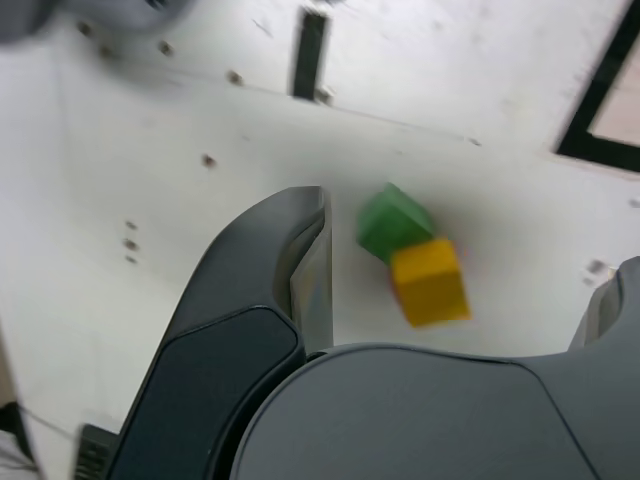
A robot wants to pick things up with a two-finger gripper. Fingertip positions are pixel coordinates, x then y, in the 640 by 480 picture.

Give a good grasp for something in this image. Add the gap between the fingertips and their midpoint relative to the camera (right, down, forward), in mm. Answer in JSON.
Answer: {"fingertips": [[378, 281], [463, 232]], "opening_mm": 70, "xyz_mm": [73, 13, 280]}

